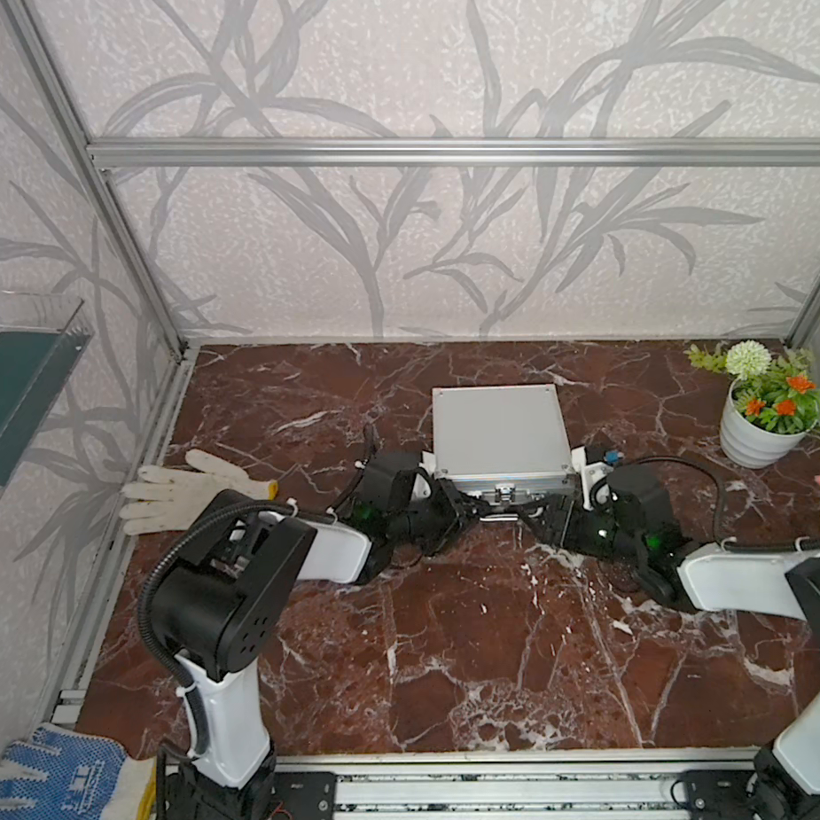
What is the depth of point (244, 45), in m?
0.87
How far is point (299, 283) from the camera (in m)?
1.17
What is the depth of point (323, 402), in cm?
114.6
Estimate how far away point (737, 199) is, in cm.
105.7
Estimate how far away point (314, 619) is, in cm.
89.9
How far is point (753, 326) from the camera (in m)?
1.26
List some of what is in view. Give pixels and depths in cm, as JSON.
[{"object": "potted artificial flower plant", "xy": [771, 402], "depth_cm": 94.6}, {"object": "blue dotted work glove", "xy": [67, 786], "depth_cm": 76.5}]
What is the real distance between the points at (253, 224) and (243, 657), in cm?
77.0
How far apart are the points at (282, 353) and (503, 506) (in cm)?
53.0
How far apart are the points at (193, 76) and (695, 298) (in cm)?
90.3
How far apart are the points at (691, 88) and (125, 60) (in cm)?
77.5
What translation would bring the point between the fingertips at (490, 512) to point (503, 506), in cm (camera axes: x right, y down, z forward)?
2.0, -0.4, 3.2
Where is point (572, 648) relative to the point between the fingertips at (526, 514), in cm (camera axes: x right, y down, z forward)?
5.7, 17.0, -4.9
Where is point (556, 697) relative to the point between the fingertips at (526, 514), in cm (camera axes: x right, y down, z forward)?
3.0, 21.8, -8.8
